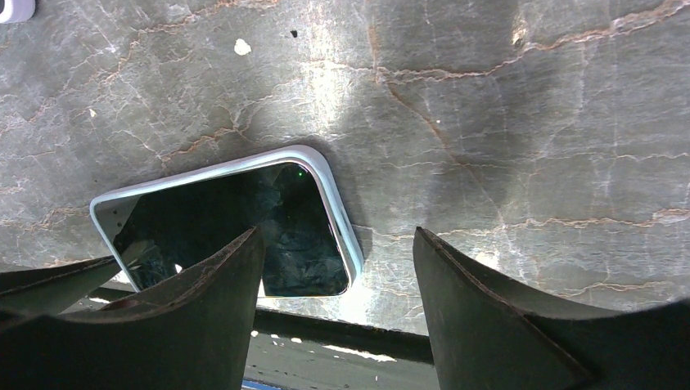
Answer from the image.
**Could you estimate how far the surface at (494, 145) is from the camera?**
5.2 in

**Could you estimate how far the surface at (426, 269) is from the camera?**
5.0 in

**Could you estimate how far the surface at (417, 33) is from the camera?**
4.7 in

**Could you estimate how far the surface at (408, 69) is from the camera?**
5.0 in

